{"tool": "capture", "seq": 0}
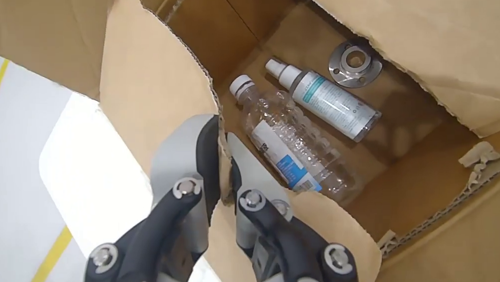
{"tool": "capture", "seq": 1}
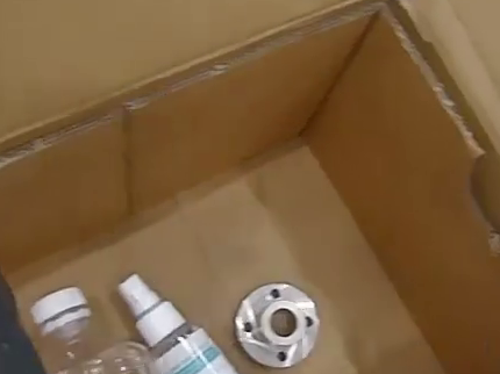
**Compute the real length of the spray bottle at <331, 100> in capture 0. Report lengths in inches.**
Lengthwise, the spray bottle at <331, 100> in capture 0 comes in at around 6 in.

